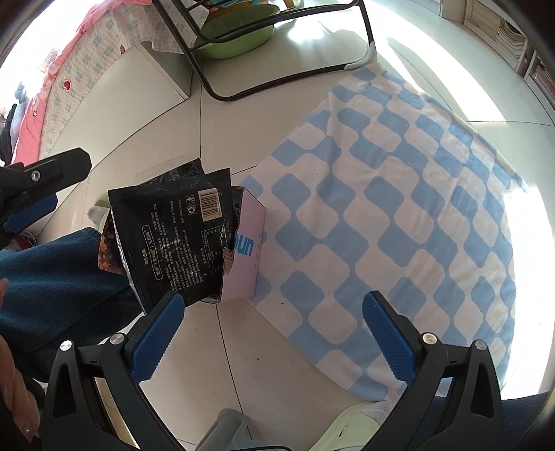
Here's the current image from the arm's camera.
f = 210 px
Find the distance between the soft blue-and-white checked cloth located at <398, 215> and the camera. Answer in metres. 0.304 metres.
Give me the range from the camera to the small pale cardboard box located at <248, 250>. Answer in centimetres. 30.7 centimetres.
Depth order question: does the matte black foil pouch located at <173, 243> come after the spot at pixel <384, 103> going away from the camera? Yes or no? No.
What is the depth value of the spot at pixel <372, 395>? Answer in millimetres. 245 millimetres.
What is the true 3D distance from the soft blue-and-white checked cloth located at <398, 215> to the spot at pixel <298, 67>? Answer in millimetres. 453 millimetres.
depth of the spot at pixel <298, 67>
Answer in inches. 17.2 inches.
